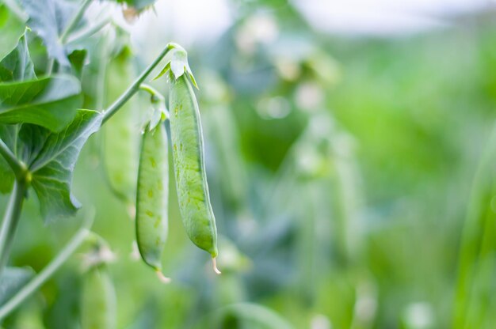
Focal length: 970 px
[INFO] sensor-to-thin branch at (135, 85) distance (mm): 367
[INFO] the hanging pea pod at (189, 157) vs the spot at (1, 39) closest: hanging pea pod at (189, 157)
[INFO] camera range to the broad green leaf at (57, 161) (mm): 375
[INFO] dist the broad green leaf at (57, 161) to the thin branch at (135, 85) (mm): 43
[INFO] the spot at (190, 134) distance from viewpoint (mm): 353
